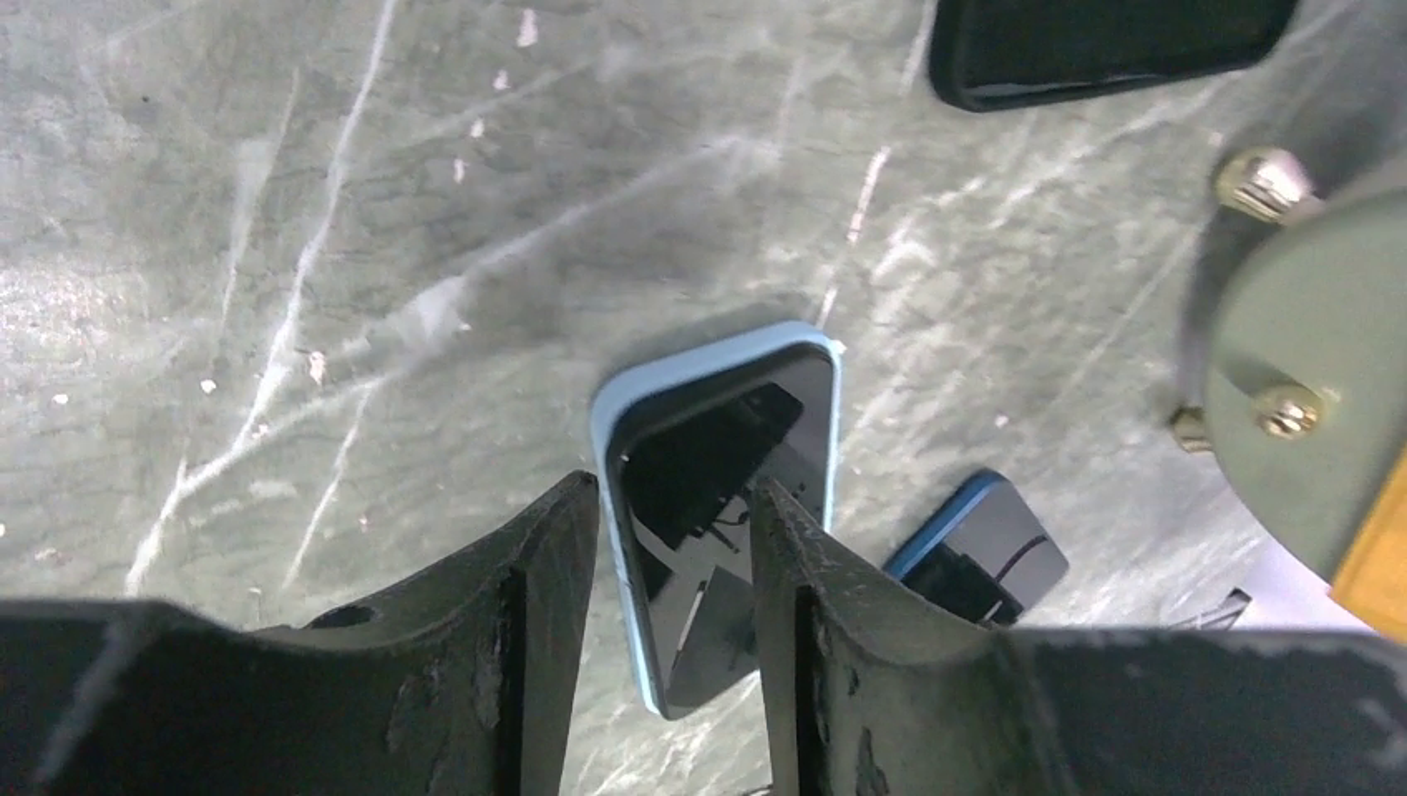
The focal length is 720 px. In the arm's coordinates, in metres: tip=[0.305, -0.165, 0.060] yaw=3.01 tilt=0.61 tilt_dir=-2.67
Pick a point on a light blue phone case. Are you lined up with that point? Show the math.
Light blue phone case: at (725, 355)
Spot straight below the gripper: (581, 378)
Error right in the image ≈ 0.039 m
Error up in the image ≈ 0.000 m
Image right, in the arm's axes = (cos(yaw), sin(yaw)) = (cos(3.01), sin(3.01)) = (-0.991, 0.131)
Image up, in the arm's axes = (-sin(yaw), cos(yaw)) = (-0.131, -0.991)
Move = error right × image right + error up × image up = 0.039 × (-0.991, 0.131) + 0.000 × (-0.131, -0.991) = (-0.039, 0.005) m
New position = tip + move = (0.305, -0.165) + (-0.039, 0.005) = (0.266, -0.160) m
Length of the move = √((-0.039)² + 0.005²) = 0.039 m
Lined up (within 0.02 m)? 0.039 ≥ 0.02, so no
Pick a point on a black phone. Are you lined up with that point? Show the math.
Black phone: at (1022, 53)
Spot straight below the gripper: (581, 378)
Error right in the image ≈ 0.130 m
Error up in the image ≈ 0.073 m
Image right, in the arm's axes = (cos(yaw), sin(yaw)) = (cos(3.01), sin(3.01)) = (-0.991, 0.131)
Image up, in the arm's axes = (-sin(yaw), cos(yaw)) = (-0.131, -0.991)
Move = error right × image right + error up × image up = 0.130 × (-0.991, 0.131) + 0.073 × (-0.131, -0.991) = (-0.138, -0.055) m
New position = tip + move = (0.305, -0.165) + (-0.138, -0.055) = (0.167, -0.220) m
Length of the move = √((-0.138)² + (-0.055)²) = 0.149 m
Lined up (within 0.02 m)? 0.149 ≥ 0.02, so no
